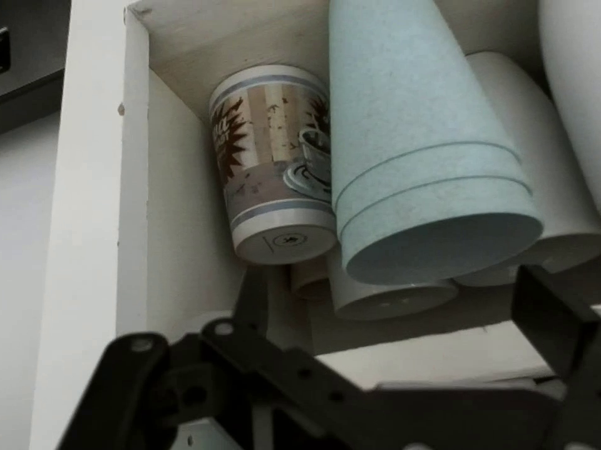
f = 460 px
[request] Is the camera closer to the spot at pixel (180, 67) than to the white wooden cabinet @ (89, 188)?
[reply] no
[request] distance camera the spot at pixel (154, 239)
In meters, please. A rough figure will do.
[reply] 0.24 m
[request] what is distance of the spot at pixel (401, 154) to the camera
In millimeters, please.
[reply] 186 mm
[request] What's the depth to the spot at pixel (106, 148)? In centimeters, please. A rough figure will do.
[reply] 22 cm
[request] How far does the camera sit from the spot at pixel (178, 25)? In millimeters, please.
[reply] 270 mm
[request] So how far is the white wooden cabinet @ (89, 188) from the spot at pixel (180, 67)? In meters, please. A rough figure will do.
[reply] 0.12 m
